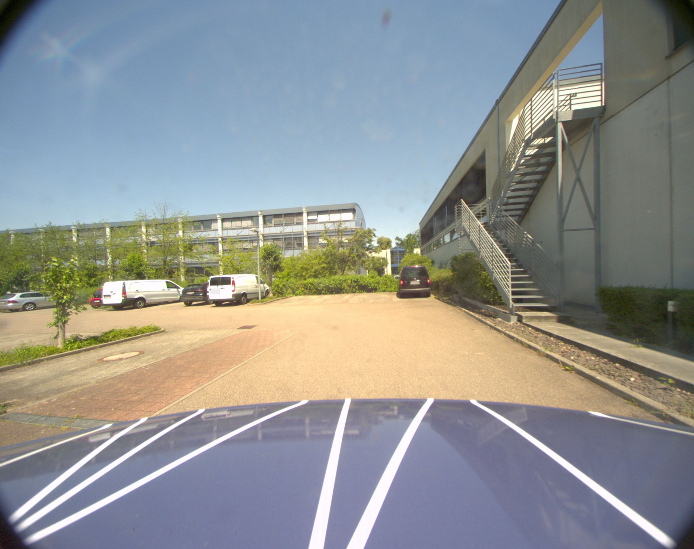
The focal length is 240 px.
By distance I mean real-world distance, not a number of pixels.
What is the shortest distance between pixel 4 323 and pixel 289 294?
15456mm

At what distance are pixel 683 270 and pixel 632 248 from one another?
1059 millimetres

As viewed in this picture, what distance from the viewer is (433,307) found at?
11.2 m

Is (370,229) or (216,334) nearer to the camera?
(216,334)

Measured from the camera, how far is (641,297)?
179 inches

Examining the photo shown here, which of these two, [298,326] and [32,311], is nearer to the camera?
[298,326]

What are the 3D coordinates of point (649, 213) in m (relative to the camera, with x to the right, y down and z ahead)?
(6.22, -1.32, 5.02)

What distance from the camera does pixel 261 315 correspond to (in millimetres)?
11380

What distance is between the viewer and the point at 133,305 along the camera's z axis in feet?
51.6

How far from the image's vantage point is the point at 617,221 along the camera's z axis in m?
5.72

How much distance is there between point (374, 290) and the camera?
18379 mm

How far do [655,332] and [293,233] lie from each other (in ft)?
99.0

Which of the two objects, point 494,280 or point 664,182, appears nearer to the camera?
point 664,182

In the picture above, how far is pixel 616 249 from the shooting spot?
19.0ft

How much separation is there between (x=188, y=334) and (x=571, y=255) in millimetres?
12350

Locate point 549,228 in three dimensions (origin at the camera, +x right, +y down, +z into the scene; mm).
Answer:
(6767, -1625, 8218)

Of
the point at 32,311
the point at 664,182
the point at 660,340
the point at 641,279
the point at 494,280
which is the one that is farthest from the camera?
the point at 32,311

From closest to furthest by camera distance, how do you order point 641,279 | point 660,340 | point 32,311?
1. point 660,340
2. point 641,279
3. point 32,311

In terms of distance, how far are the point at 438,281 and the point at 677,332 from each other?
10.3 meters

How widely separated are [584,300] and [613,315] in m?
2.74

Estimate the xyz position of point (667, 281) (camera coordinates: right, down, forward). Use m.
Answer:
(6.23, 0.09, 4.76)

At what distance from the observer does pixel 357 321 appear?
9057 millimetres

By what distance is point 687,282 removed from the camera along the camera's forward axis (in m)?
4.44
